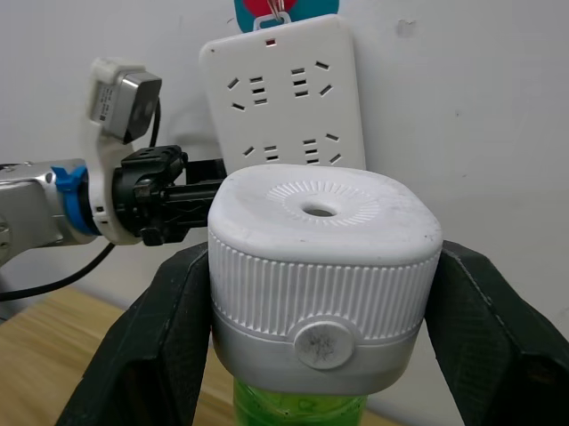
depth of the mosquito repellent heater at 320,230
[centimetres]

7.3

i need the depth for the spot at pixel 180,223
[centimetres]

21.2

farther from camera: the spot at pixel 264,58 than the spot at pixel 241,328?

Yes.

